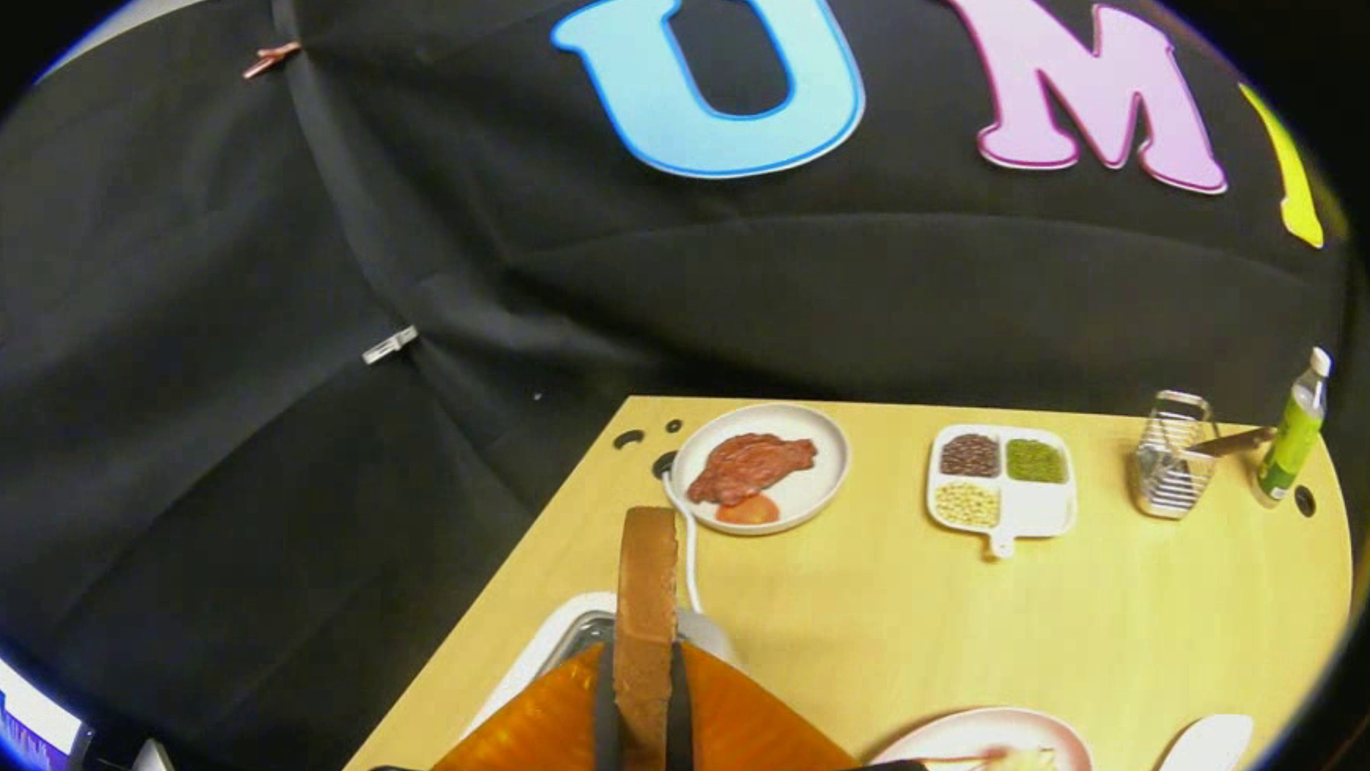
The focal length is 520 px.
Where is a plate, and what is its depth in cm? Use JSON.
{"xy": [806, 490], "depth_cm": 55.2}
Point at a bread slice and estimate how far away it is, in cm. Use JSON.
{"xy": [645, 592], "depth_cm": 12.7}
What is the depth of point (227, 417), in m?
0.58
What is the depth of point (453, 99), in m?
0.54
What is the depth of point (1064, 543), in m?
0.38
